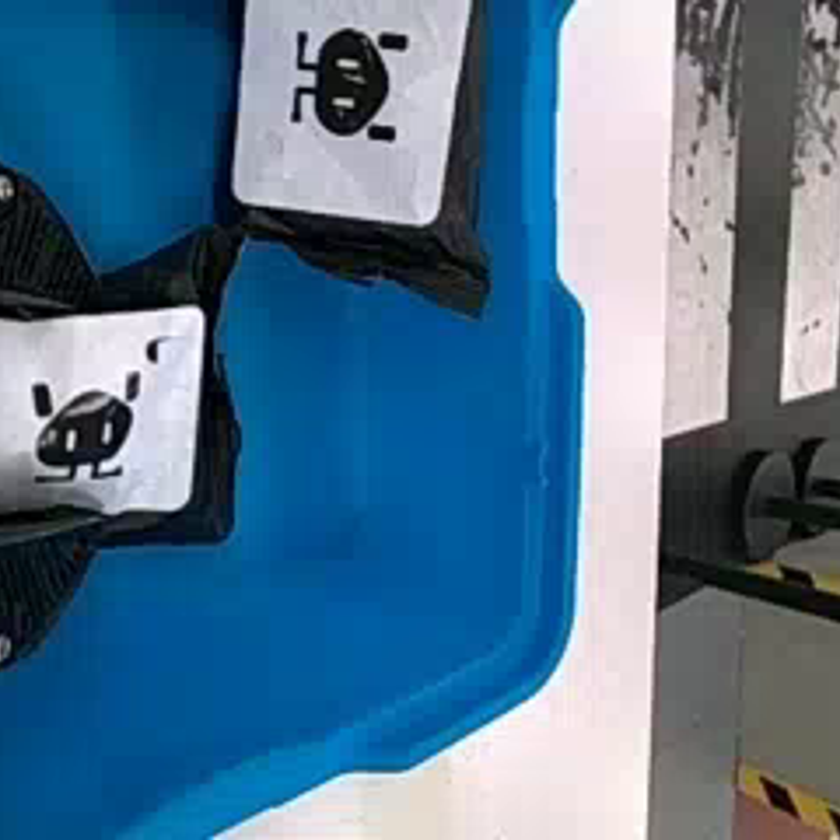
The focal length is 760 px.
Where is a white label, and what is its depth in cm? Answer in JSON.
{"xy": [351, 61], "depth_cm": 18.9}
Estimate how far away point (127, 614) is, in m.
0.223
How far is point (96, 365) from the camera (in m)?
0.178
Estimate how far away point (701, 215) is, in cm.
183.1
